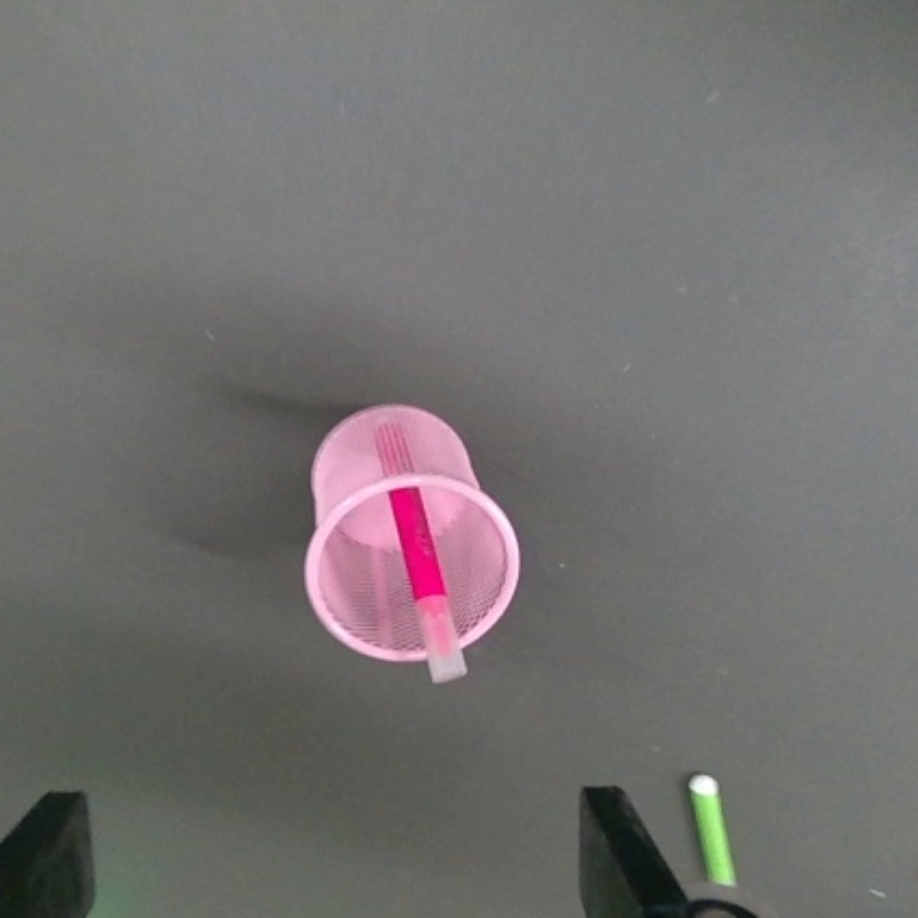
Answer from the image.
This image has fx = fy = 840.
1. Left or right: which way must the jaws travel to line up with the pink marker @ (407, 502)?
Right!
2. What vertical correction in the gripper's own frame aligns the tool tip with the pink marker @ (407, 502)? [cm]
Go 5.7 cm up.
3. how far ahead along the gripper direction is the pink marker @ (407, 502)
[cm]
18.7 cm in the pointing direction.
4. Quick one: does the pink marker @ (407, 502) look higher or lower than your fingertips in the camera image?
The pink marker @ (407, 502) is higher in the camera image.
